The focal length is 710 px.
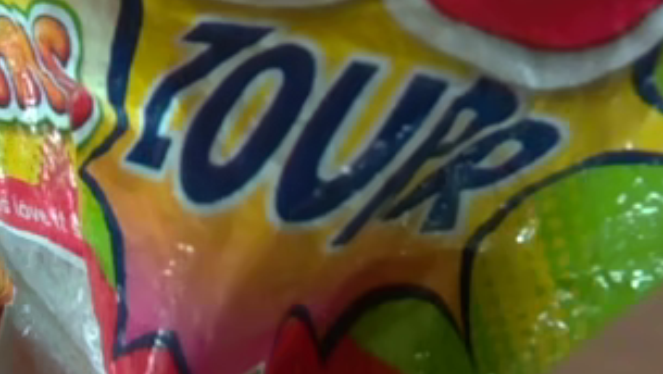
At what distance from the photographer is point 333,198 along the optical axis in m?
0.071

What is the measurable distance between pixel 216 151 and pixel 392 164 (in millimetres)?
17

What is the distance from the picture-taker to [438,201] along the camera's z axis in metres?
0.074

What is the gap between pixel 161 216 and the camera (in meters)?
0.071

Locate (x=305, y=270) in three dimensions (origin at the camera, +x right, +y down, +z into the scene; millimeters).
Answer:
(-3, 8, 71)

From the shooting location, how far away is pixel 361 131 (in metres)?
0.070

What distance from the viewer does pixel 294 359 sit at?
7.3cm

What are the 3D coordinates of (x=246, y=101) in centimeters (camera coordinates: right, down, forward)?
(-0.9, -0.9, 7.0)

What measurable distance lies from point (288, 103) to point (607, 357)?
0.724ft

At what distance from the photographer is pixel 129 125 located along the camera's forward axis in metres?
0.073

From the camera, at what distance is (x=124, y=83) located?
0.239 ft

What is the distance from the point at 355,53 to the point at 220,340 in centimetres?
3.1

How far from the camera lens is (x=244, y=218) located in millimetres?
70
